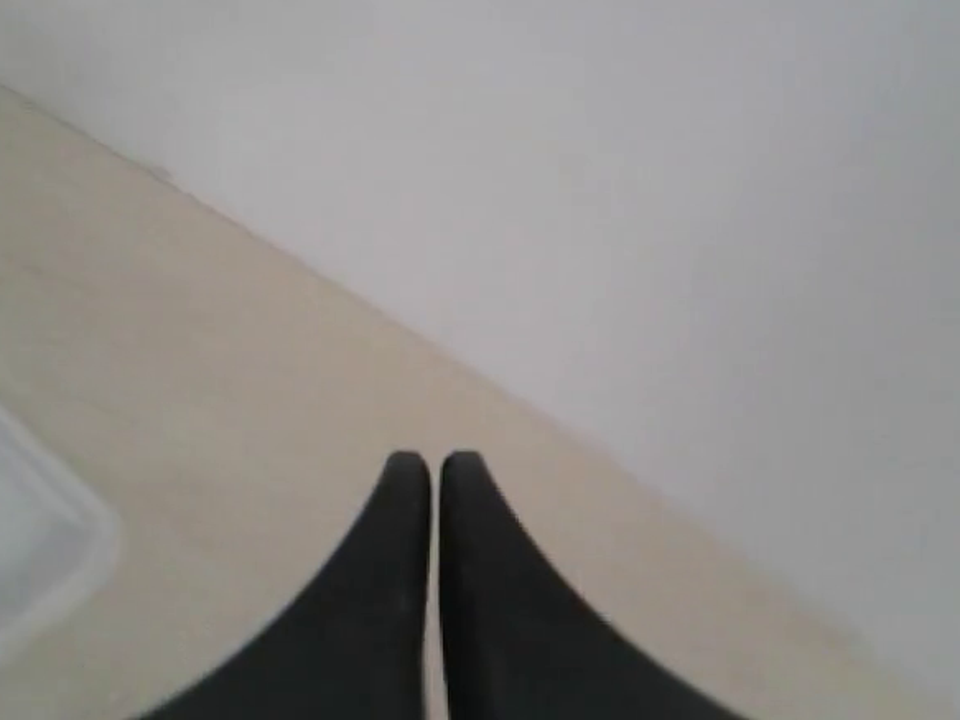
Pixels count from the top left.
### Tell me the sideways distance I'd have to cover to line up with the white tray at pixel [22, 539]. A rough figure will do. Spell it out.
Left nineteen centimetres.

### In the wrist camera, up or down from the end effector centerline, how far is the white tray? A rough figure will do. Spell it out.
Down seventeen centimetres.

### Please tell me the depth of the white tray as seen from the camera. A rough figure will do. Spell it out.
Thirty-seven centimetres.

